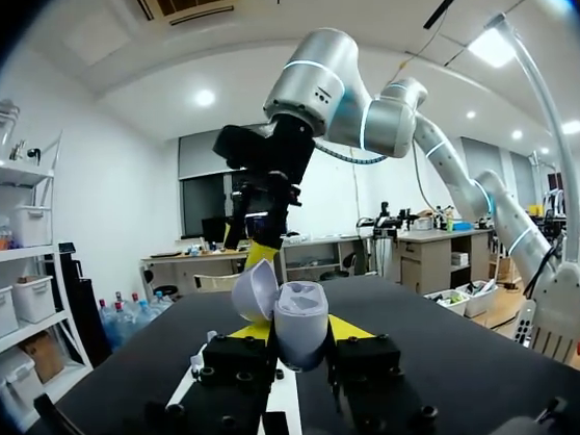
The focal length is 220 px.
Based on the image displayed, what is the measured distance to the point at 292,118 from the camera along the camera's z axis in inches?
10.08

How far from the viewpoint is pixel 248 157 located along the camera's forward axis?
0.237 meters

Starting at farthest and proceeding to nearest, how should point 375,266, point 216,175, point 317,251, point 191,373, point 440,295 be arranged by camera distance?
point 216,175 → point 317,251 → point 375,266 → point 440,295 → point 191,373

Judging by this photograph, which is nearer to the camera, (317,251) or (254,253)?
(254,253)

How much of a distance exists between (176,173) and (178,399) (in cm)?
338.8

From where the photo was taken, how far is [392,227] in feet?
6.402

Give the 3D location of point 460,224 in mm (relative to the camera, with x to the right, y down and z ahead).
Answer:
(1874, 35, 1875)

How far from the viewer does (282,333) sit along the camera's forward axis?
3.56 inches

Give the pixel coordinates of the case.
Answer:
[298,322]

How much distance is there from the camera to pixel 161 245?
270.6 cm

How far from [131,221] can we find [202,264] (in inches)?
42.03

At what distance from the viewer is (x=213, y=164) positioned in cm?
304.2

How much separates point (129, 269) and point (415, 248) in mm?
2915

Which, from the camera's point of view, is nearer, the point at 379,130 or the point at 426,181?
the point at 379,130

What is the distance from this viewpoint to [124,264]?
1853mm

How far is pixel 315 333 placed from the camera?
89 mm

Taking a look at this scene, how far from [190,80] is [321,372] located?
93.24 inches

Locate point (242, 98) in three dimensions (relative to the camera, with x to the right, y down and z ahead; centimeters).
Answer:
(-55.5, -138.3, 223.2)
